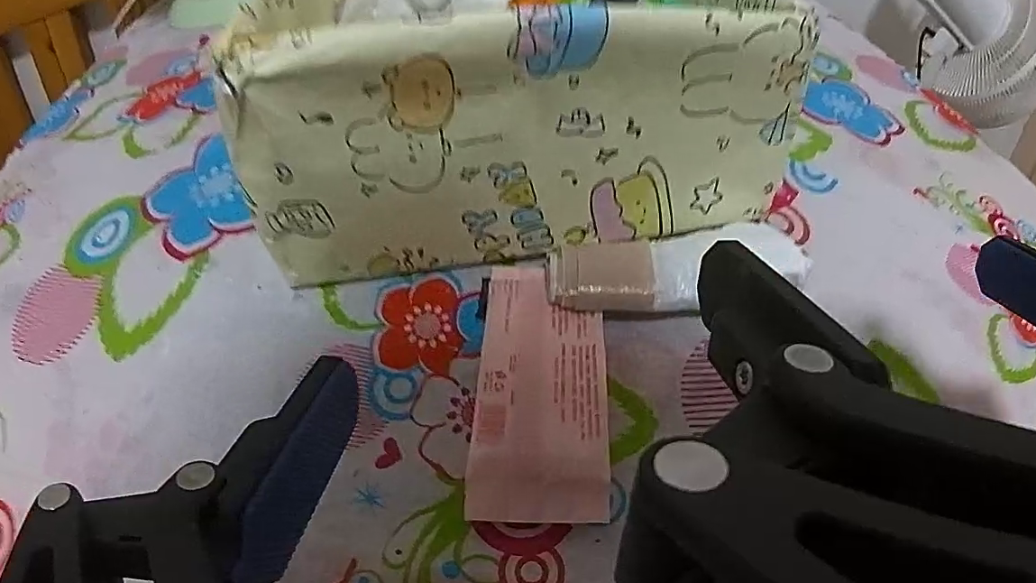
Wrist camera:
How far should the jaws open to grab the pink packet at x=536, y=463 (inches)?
~1.5 in

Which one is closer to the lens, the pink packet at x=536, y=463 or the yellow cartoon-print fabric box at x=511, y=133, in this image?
The pink packet

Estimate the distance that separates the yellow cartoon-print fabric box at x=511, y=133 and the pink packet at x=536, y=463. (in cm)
~9.4 cm

